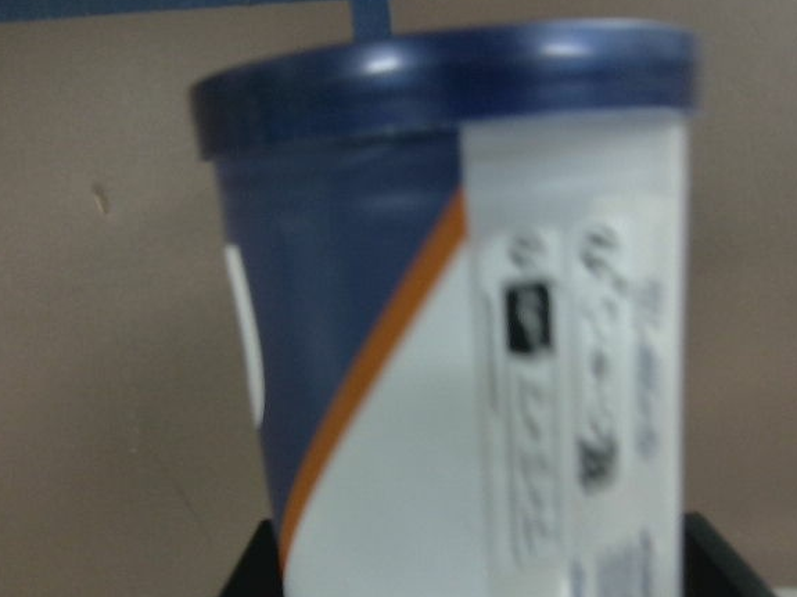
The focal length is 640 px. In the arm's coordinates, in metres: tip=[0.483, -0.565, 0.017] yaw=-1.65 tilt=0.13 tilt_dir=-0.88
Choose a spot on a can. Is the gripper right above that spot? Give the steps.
Can: pixel (456, 202)
Spot straight below the gripper: (466, 507)
Gap right in the picture ≈ -0.012 m
Gap up in the picture ≈ 0.073 m
Picture right, in the arm's axes = (cos(yaw), sin(yaw)) = (cos(-1.65), sin(-1.65)) = (-0.079, -0.997)
Picture up, in the arm's axes = (-sin(yaw), cos(yaw)) = (0.997, -0.079)
Move = gap right * picture right + gap up * picture up = -0.012 * (-0.079, -0.997) + 0.073 * (0.997, -0.079) = (0.074, 0.006) m
Target = tip + move = (0.483, -0.565) + (0.074, 0.006) = (0.557, -0.559) m
Length of the move = sqrt(0.074^2 + 0.006^2) = 0.074 m
Lined up (within 0.02 m)? 0.074 >= 0.02, so no
